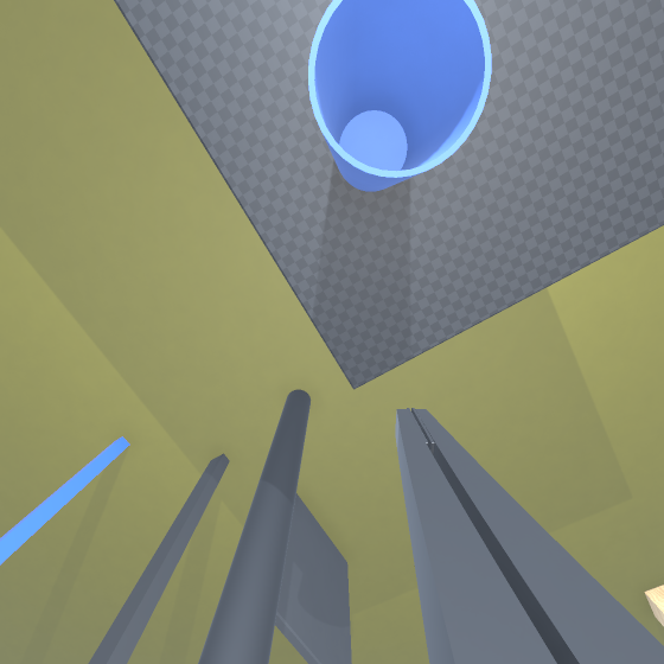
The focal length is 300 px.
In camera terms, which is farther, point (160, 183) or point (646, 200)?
point (160, 183)

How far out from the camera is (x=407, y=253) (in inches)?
10.13

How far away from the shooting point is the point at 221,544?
1.283 m

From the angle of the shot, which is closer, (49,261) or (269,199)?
(269,199)

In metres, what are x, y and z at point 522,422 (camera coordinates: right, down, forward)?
(0.712, 0.339, 1.127)

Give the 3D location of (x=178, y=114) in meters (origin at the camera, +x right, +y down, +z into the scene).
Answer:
(-0.452, -0.640, 0.886)

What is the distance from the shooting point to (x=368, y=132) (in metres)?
0.231

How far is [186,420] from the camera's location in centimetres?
113.6

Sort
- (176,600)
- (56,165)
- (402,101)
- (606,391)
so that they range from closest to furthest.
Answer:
(402,101), (56,165), (606,391), (176,600)

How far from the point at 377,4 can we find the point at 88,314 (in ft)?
4.089

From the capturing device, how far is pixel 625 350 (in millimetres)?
1053

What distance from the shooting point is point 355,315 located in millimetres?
271

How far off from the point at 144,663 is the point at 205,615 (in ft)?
1.519

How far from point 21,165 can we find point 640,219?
1444 millimetres

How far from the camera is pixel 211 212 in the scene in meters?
0.953

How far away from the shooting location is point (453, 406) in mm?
1112

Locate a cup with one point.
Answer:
(397,84)

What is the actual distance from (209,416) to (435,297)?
1.085 meters
